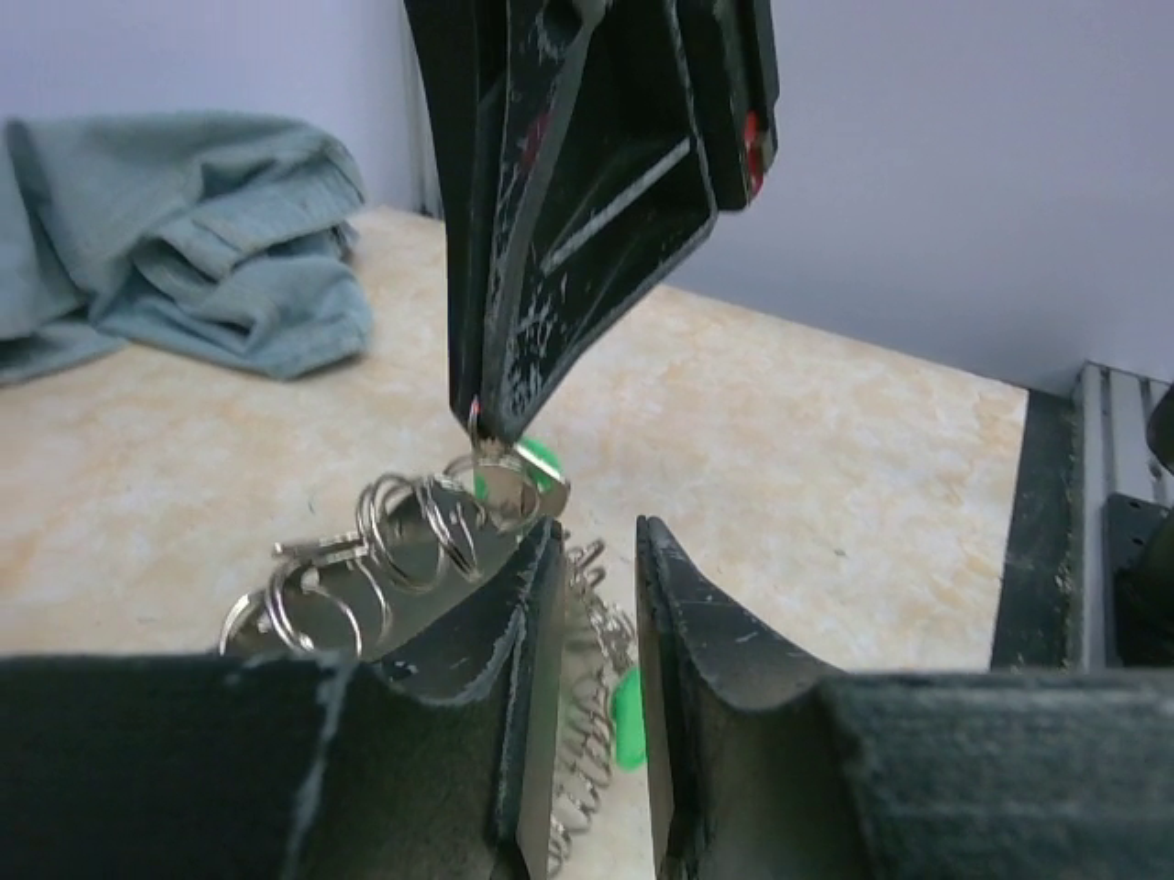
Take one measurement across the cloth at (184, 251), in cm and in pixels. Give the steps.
Real size ≈ 18.5 cm
Opposite edges: (183, 114), (186, 354)
Size in pixels = sqrt((186 - 183)^2 + (354 - 114)^2) = 240 px
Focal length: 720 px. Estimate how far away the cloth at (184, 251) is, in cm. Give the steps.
Distance from the camera = focal length * real size / size in pixels = 720 * 18.5 / 240 = 55.5 cm
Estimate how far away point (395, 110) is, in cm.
81.1
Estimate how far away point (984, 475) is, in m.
0.48
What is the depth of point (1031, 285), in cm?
61.6
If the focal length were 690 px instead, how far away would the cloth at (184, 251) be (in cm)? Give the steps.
Distance from the camera = focal length * real size / size in pixels = 690 * 18.5 / 240 = 53.2 cm
